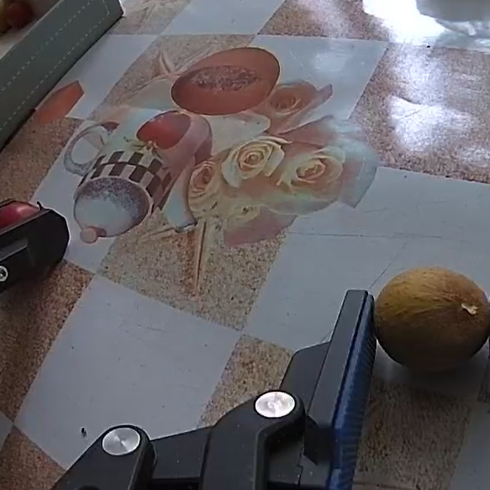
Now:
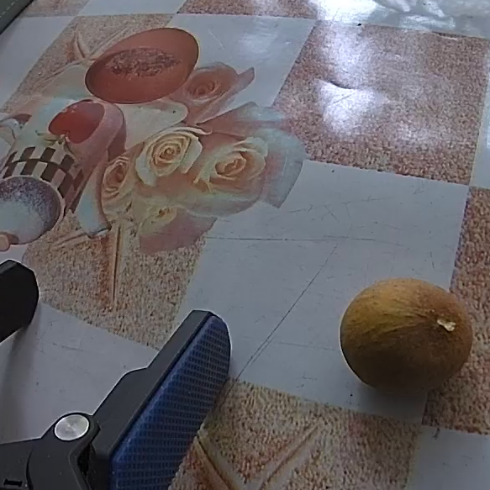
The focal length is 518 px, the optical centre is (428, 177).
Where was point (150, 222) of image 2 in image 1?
[235, 218]
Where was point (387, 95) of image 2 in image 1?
[454, 110]
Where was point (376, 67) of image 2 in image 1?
[444, 85]
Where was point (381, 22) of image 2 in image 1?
[449, 44]
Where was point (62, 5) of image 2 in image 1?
[145, 24]
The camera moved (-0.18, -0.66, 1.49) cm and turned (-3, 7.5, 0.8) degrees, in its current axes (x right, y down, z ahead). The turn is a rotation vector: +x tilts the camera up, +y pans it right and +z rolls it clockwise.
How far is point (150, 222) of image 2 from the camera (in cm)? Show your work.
In image 1: (235, 218)
Lens distortion: too large to triangulate
Estimated depth ≈ 13.3 cm
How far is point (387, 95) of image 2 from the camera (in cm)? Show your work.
In image 1: (454, 110)
Lens distortion: small
Corrected for the turn = (454, 110) rotated by (3, -7.5, -0.8) degrees = (385, 82)
Shift in y = 82 - 95 = -13 px
Pixels from centre = 82 - 177 = -95 px
Depth = (focal length * move down - pixels from centre * move ahead) / shift = (518 * (-0.66) - (-95) * 1.49) / (-13) = (-341.88 - (-141.55)) / (-13) = -200.33 / (-13) = 15.4 cm
